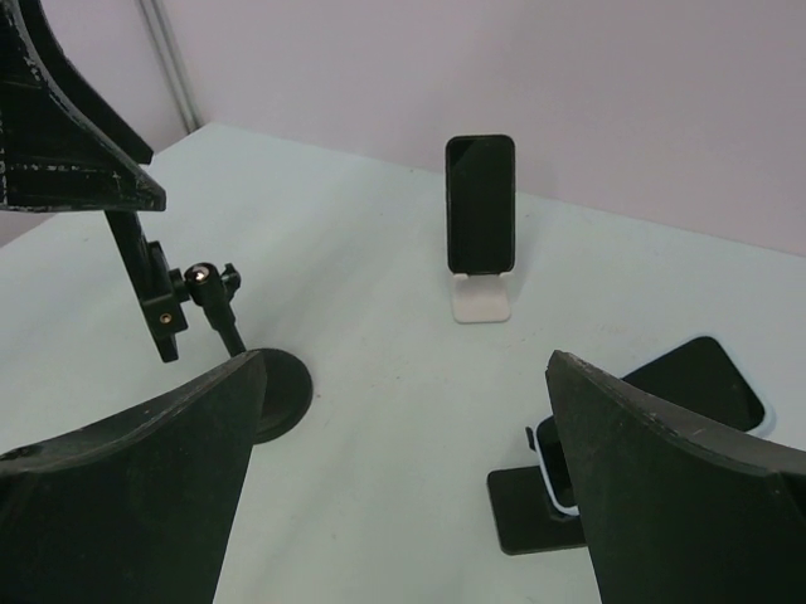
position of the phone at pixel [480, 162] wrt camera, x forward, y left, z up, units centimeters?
(52.2, -7.6, 15.2)

